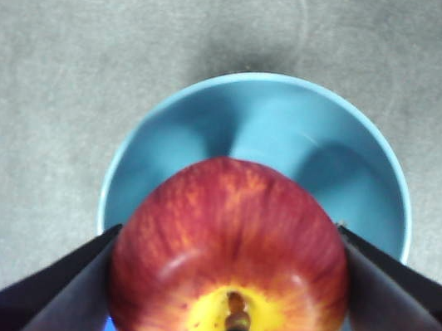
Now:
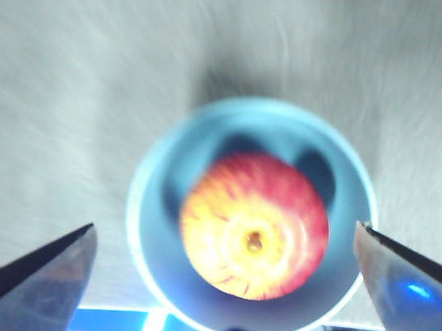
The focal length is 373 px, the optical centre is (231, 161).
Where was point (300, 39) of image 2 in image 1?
[322, 11]
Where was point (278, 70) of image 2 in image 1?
[295, 48]
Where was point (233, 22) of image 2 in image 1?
out of view
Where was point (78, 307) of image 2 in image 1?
on the gripper
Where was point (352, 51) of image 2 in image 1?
[384, 28]
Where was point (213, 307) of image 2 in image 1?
hidden
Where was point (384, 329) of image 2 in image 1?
on the gripper
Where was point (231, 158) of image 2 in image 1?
moved
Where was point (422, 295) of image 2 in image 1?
on the gripper
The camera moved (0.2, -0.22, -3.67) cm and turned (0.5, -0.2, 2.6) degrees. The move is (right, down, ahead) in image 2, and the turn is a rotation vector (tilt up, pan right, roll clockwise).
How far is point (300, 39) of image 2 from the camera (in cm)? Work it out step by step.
Match in image 1: (322, 11)
Lens distortion: small
With the camera's turn undone = (322, 11) rotated by (-0.5, 0.2, -2.6) degrees = (316, 11)
Parallax in y = 11 − 39 = -28 px
Pixels from centre = 11 − 161 = -150 px
Depth = (focal length × move down − pixels from centre × move ahead) ÷ parallax = (373 × (-0.22) − (-150) × (-3.67)) ÷ (-28) = (-82.06 − 550.5) ÷ (-28) = -632.56 ÷ (-28) = 22.6 cm
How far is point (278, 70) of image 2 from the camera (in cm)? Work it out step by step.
Match in image 1: (295, 48)
Lens distortion: small
With the camera's turn undone = (295, 48) rotated by (-0.5, 0.2, -2.6) degrees = (291, 49)
Parallax in y = 49 − 70 = -21 px
Pixels from centre = 49 − 161 = -112 px
Depth = (focal length × move down − pixels from centre × move ahead) ÷ parallax = (373 × (-0.22) − (-112) × (-3.67)) ÷ (-21) = (-82.06 − 411.04) ÷ (-21) = -493.1 ÷ (-21) = 23.5 cm
